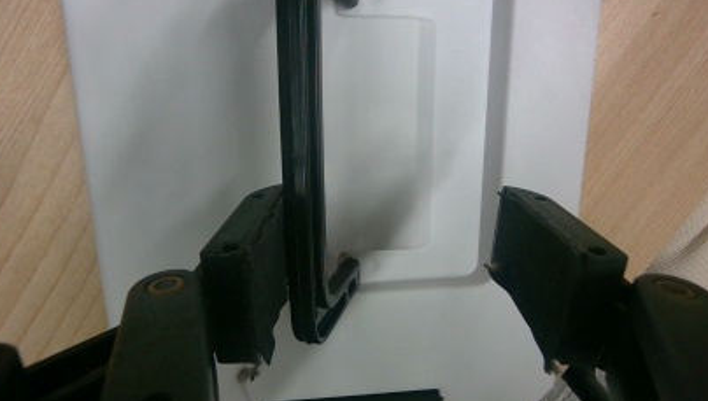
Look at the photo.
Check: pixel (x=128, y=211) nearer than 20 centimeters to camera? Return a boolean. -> True
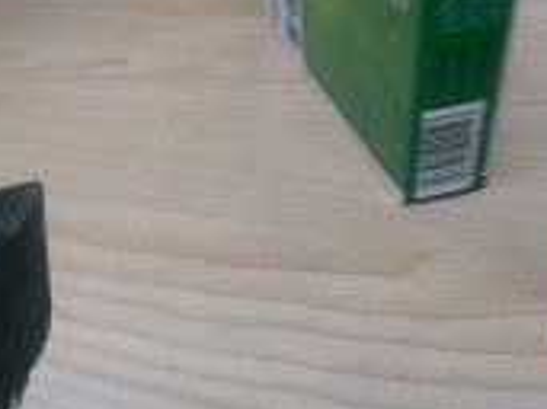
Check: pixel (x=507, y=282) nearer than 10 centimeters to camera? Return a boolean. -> False
